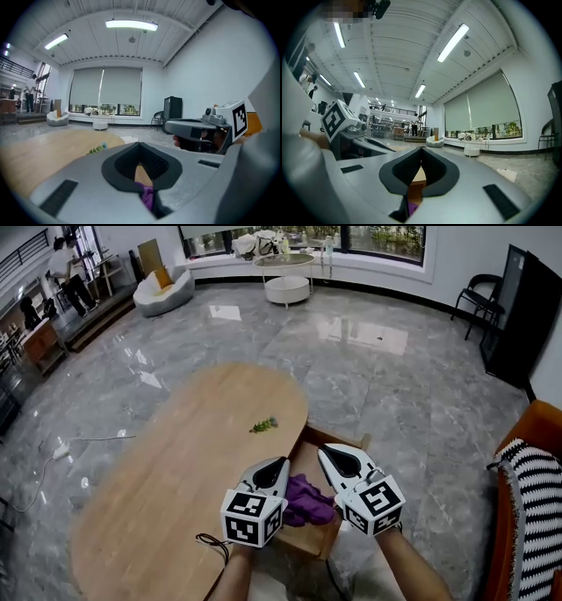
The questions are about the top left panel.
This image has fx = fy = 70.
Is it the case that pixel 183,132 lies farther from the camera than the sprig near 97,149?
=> No.
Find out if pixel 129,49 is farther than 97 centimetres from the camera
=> Yes.
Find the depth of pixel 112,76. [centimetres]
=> 256.1 centimetres.
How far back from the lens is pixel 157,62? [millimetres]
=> 2549 millimetres.
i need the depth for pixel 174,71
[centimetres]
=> 204.0 centimetres.
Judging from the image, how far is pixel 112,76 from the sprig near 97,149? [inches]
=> 119.4 inches.
